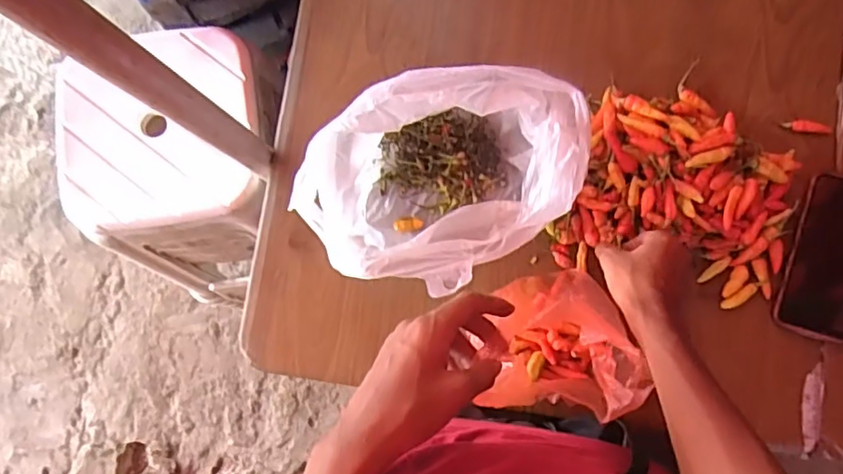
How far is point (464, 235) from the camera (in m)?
0.509
